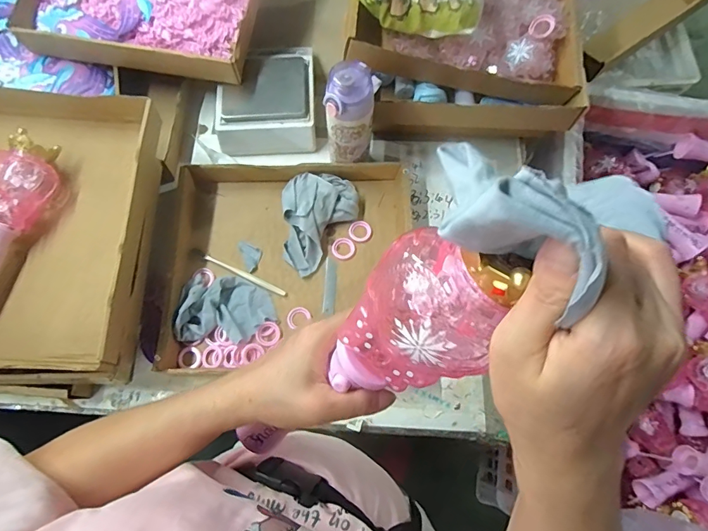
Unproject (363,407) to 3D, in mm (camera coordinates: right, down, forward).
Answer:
(6, 100, 295)

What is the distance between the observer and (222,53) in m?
0.74

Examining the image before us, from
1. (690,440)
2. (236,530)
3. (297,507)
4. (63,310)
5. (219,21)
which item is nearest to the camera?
(236,530)

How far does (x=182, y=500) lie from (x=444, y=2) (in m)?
0.67

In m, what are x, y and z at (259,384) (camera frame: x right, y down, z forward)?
(-0.070, 0.087, 0.303)

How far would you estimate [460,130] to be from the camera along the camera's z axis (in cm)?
72.5

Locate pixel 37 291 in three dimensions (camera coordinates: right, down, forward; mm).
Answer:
(-442, 37, 560)

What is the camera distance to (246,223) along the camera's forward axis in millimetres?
721

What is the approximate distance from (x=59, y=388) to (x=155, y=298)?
0.598 ft

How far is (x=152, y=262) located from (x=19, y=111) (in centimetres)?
30.7

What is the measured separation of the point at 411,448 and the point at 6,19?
1365 millimetres

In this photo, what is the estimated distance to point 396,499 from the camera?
1.388ft

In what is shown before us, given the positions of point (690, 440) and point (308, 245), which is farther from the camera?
point (690, 440)

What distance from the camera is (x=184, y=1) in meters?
0.75

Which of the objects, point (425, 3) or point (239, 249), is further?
point (239, 249)

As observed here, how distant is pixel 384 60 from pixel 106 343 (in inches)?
22.57

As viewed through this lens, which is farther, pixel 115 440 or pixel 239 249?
pixel 239 249

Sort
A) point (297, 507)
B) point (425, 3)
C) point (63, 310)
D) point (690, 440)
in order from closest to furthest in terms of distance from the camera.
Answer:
point (297, 507), point (63, 310), point (425, 3), point (690, 440)

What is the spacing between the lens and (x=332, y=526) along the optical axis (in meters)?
0.32

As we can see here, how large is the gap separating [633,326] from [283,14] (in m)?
0.92

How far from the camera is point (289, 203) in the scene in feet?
2.23

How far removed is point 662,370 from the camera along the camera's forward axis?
179 millimetres

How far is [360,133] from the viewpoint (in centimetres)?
64.1
